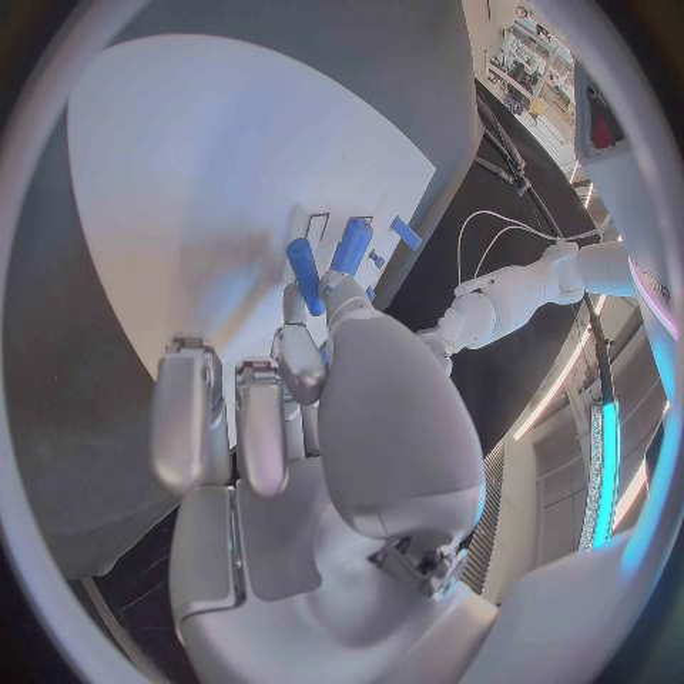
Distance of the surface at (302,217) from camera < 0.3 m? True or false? true
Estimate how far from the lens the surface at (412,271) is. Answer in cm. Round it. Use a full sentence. The surface at (412,271) lies at roughly 70 cm from the camera.
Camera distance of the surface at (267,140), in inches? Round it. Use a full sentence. The camera is separated from the surface at (267,140) by 3 in.
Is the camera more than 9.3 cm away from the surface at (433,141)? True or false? true
